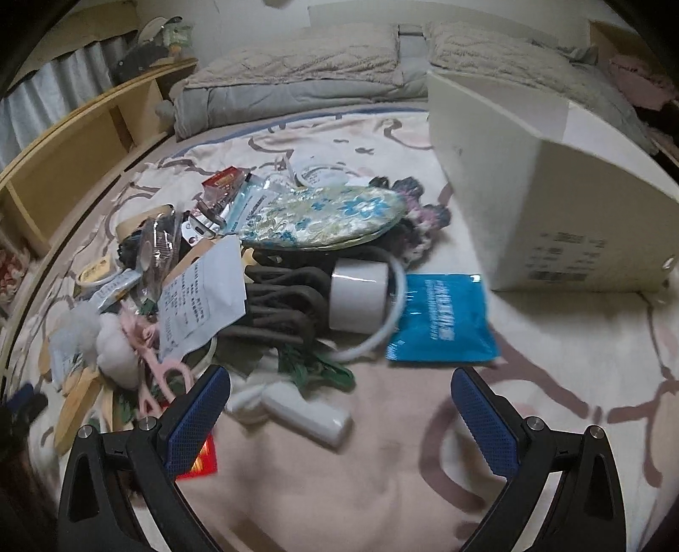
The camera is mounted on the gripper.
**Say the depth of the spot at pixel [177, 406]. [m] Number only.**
0.074

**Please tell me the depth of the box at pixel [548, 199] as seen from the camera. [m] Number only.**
0.098

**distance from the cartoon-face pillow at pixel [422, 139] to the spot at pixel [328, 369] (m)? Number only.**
Not visible

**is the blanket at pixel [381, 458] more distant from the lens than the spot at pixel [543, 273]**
Nope

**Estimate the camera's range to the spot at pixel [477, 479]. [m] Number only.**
0.098

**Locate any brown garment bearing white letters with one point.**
Not found

